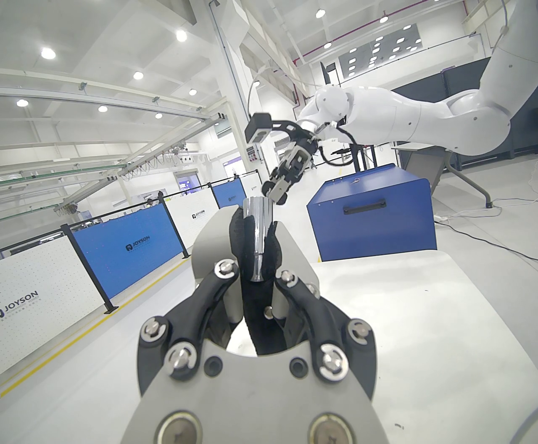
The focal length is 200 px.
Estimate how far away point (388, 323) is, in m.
0.422
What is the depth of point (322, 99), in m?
0.405
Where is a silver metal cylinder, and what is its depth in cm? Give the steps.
Location: (257, 207)
Opposite edges: (257, 196), (257, 281)
Size in pixels = 281 - 196 = 85 px
Real size ~ 5.0 cm
Distance = focal length * real size / size in pixels = 200 * 5.0 / 85 = 11.8 cm
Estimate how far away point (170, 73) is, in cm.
491.2
